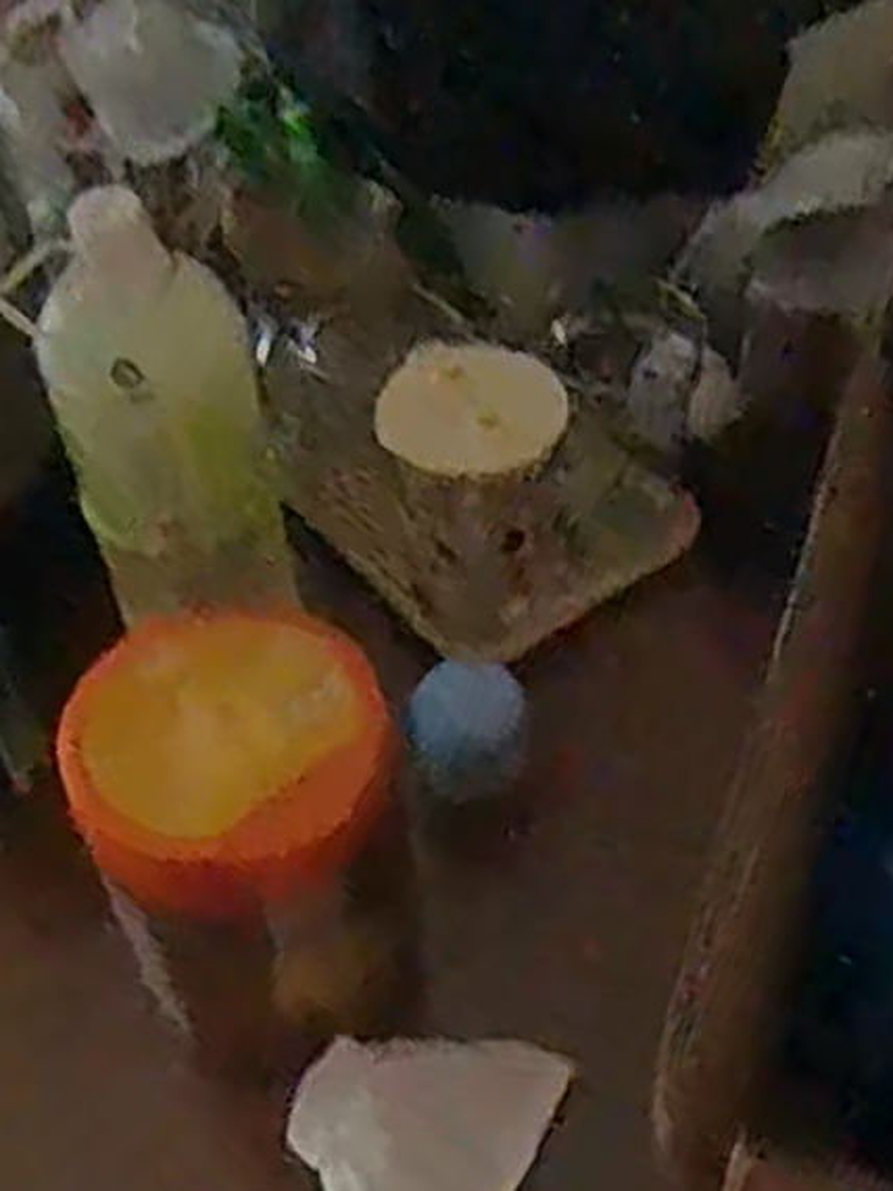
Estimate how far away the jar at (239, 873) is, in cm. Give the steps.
Edge pixels: (237, 608), (237, 1079)
Actual size ≈ 19.6 cm
Size in the image = 1079 − 608 = 471 px
Focal length ≈ 1550 px
Distance from the camera = focal length × actual size / size in the image = 1550 × 19.6 / 471 = 64.5 cm
